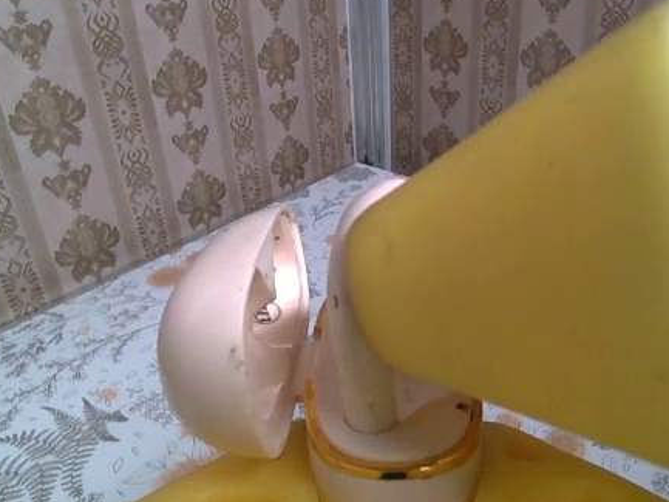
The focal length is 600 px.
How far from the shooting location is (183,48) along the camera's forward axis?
2.113 feet

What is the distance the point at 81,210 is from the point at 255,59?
10.38 inches

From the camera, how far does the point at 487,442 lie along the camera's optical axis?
78 millimetres

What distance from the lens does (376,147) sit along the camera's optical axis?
88.5 centimetres

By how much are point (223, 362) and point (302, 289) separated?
0.044 meters

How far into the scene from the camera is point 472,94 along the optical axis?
75.9 cm

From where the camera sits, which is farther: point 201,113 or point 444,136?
point 444,136

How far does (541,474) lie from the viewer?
0.070 metres

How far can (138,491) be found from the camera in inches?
15.44

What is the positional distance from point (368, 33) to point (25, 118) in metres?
0.446

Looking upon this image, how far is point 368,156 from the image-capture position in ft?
2.934

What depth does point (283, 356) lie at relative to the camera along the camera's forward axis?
0.084m

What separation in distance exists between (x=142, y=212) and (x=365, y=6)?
0.395 m

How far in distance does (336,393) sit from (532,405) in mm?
34

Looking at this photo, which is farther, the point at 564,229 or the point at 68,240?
the point at 68,240

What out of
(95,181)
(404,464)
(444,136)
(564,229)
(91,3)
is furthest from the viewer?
(444,136)

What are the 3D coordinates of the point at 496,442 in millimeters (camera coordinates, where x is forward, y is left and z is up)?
(78, -21, -25)

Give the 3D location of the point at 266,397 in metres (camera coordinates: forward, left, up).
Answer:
(0.071, 0.008, -0.017)

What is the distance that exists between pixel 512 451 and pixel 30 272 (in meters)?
0.610

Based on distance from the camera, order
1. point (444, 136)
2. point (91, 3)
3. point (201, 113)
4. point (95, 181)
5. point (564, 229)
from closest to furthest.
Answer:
1. point (564, 229)
2. point (91, 3)
3. point (95, 181)
4. point (201, 113)
5. point (444, 136)

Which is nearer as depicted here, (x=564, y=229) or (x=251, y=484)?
(x=564, y=229)

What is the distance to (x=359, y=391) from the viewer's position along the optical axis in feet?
0.220

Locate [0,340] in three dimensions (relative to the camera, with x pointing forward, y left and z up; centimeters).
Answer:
(54.4, 28.8, -7.7)
